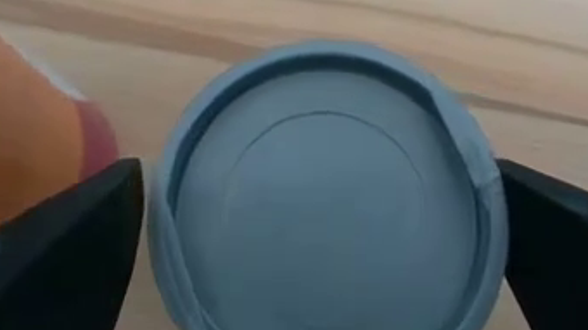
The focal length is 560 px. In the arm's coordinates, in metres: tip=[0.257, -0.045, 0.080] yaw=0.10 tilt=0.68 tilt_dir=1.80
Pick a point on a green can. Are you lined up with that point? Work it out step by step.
Green can: at (322, 208)
Where the gripper would land if lowered straight down: (321, 178)
Offset right in the picture ~ 0.000 m
Offset up in the picture ~ -0.007 m
Picture right, in the arm's axes = (cos(yaw), sin(yaw)) = (cos(0.10), sin(0.10)) = (0.995, 0.100)
Picture up, in the arm's axes = (-sin(yaw), cos(yaw)) = (-0.100, 0.995)
Move = offset right * picture right + offset up * picture up = 0.000 * (0.995, 0.100) + (-0.007) * (-0.100, 0.995) = (0.001, -0.007) m
Target = tip + move = (0.257, -0.045) + (0.001, -0.007) = (0.258, -0.052) m
Distance to move = sqrt(0.001**2 + (-0.007)**2) = 0.007 m
Lined up (within 0.02 m)? 0.007 < 0.02, so yes
